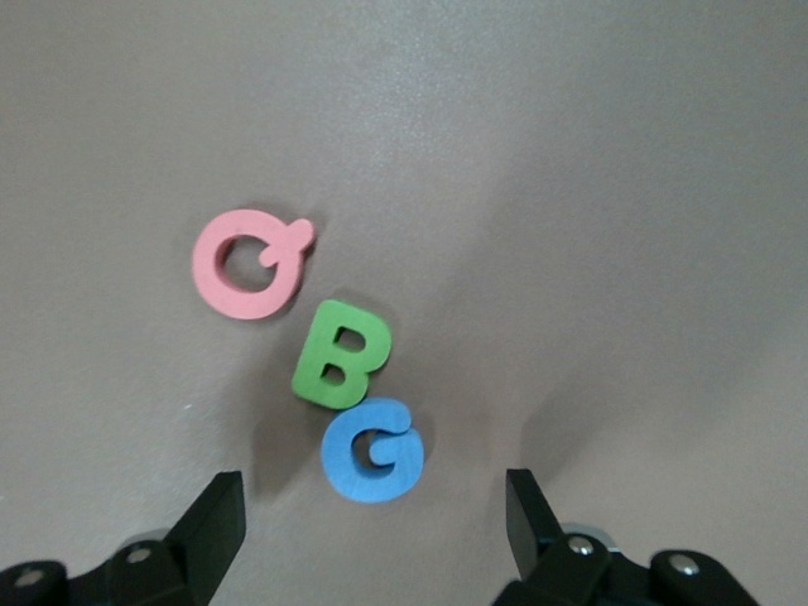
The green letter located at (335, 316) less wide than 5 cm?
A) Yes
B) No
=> A
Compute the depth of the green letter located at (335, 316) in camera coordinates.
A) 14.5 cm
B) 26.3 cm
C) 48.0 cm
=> A
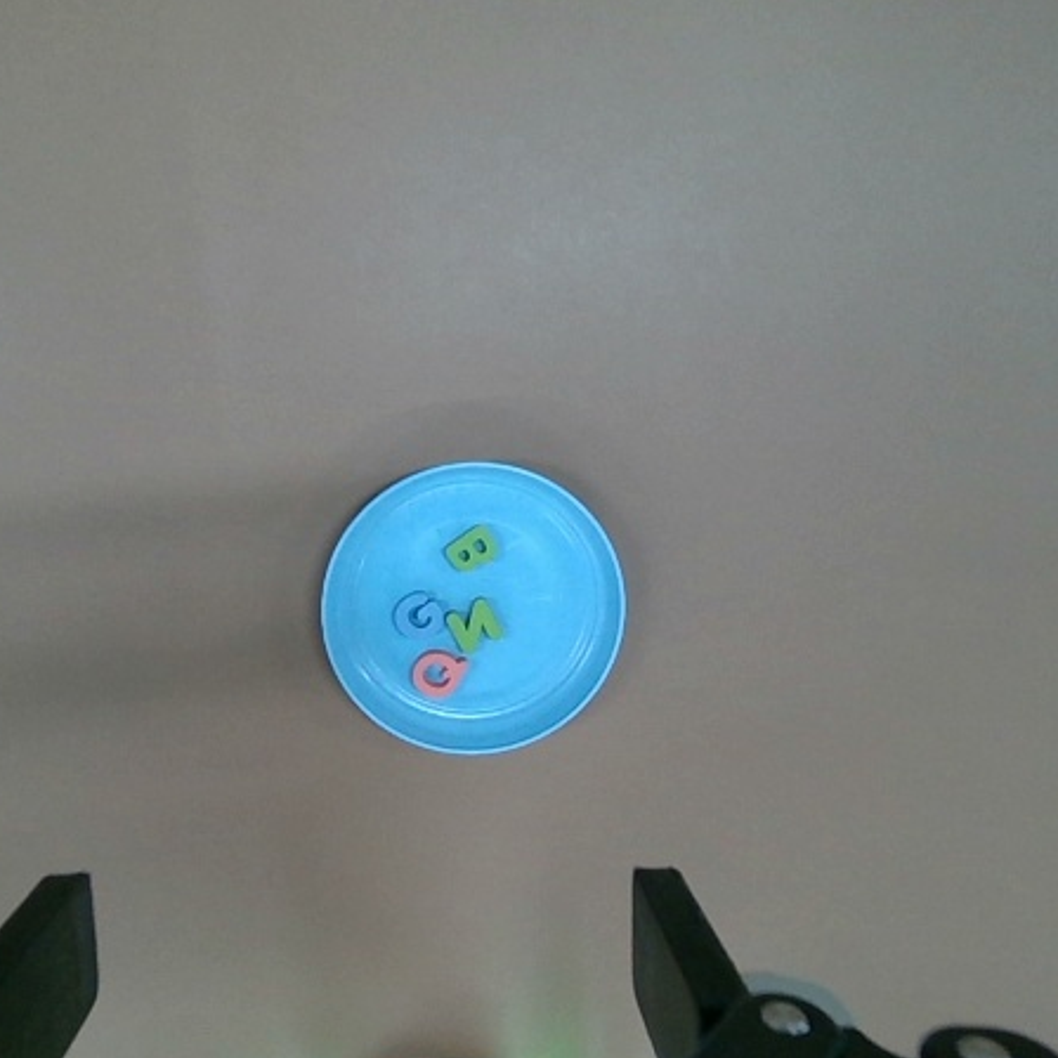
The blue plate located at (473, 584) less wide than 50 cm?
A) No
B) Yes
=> B
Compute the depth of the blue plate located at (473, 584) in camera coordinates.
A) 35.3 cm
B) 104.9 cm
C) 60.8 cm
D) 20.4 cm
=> C
